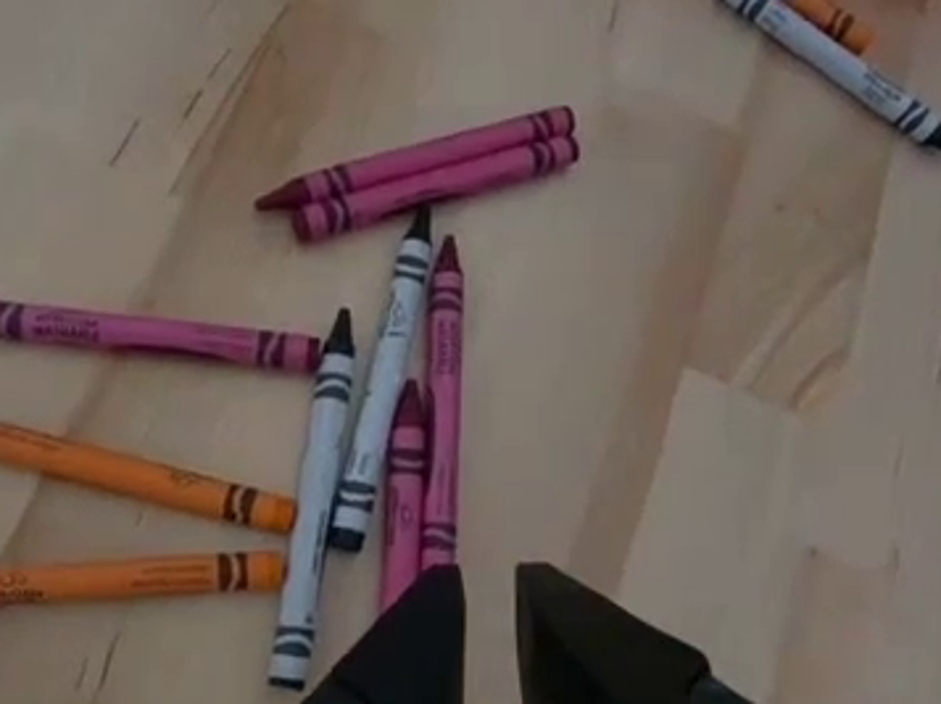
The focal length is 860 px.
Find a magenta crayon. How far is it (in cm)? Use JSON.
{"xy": [541, 125], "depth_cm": 23.5}
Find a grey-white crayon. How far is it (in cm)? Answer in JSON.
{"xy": [359, 481], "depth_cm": 20.2}
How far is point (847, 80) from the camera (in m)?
0.263
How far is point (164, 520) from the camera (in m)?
0.197
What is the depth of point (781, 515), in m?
0.228
